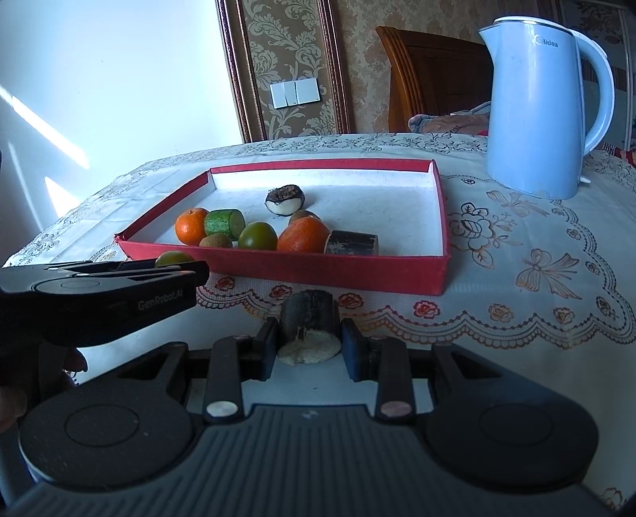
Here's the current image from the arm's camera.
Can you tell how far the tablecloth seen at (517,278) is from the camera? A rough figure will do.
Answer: Its depth is about 186 millimetres.
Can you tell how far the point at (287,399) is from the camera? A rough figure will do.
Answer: Its depth is about 145 millimetres.
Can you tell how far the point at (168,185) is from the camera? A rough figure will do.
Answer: Its depth is about 520 millimetres.
